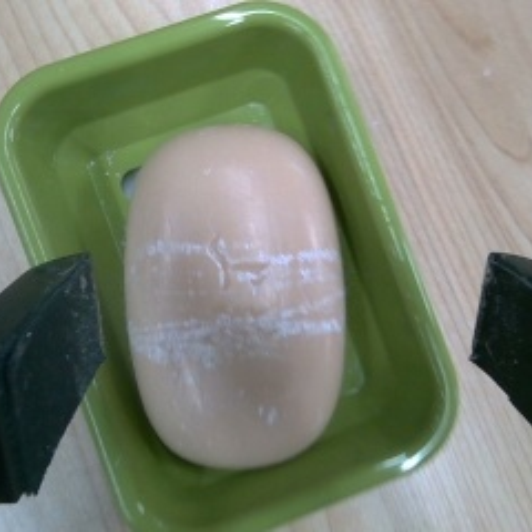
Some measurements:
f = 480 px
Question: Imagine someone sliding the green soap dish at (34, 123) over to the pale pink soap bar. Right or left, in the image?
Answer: right

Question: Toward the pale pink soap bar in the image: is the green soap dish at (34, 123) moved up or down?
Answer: down

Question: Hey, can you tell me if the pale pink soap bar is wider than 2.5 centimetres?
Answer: yes

